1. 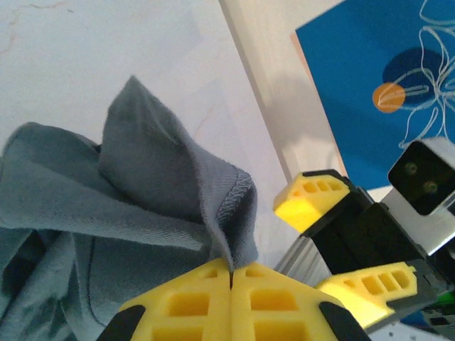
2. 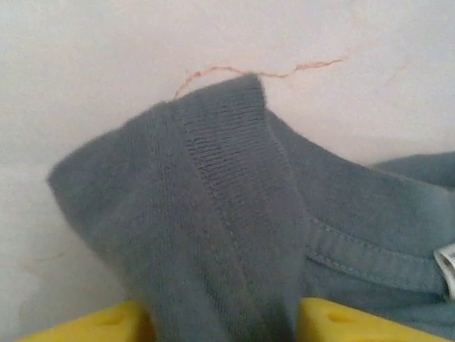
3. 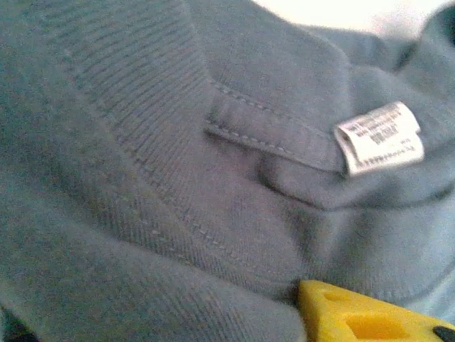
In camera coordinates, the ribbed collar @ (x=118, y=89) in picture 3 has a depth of 0.070 m.
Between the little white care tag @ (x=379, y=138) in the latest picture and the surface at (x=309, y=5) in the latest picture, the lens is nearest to the little white care tag @ (x=379, y=138) in the latest picture.
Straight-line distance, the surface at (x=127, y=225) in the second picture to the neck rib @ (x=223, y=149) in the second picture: 0.031 m.
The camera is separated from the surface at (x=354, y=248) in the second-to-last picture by 0.121 m.
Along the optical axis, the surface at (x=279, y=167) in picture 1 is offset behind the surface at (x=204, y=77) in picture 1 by 0.143 m.
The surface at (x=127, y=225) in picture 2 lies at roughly 0.087 m from the camera.
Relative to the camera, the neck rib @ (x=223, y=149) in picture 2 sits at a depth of 0.099 m.
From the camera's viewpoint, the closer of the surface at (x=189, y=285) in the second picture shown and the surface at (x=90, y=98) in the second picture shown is the surface at (x=189, y=285) in the second picture shown.
